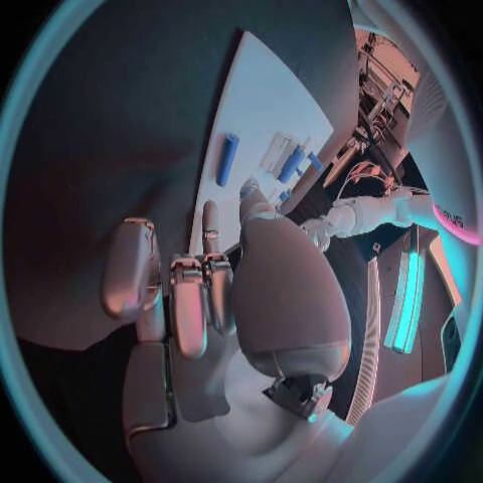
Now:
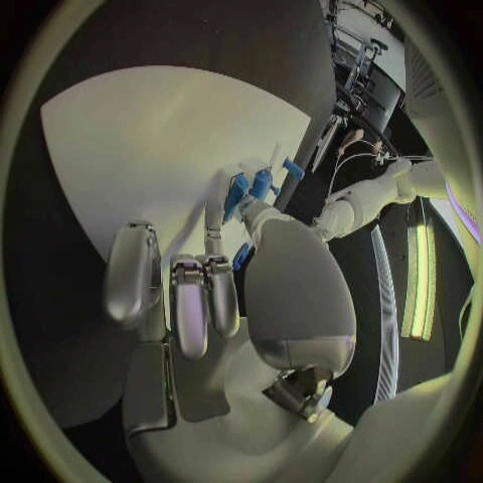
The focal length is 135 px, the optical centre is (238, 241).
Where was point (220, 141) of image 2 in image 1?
[285, 113]
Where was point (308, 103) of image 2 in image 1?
[334, 116]
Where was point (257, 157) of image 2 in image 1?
[296, 137]
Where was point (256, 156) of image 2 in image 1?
[296, 136]
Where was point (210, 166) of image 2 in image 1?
[276, 125]
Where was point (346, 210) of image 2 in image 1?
[349, 214]
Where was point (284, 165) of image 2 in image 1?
[308, 156]
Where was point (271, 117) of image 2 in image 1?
[311, 114]
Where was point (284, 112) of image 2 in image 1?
[318, 115]
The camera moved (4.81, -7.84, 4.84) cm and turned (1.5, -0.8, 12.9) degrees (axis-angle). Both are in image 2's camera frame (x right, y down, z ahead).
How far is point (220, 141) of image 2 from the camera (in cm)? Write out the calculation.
Match in image 1: (285, 113)
Lens distortion: too large to triangulate
Estimated depth ≈ 9.9 cm
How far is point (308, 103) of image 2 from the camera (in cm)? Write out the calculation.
Match in image 1: (334, 116)
Lens distortion: too large to triangulate
Estimated depth ≈ 18.6 cm
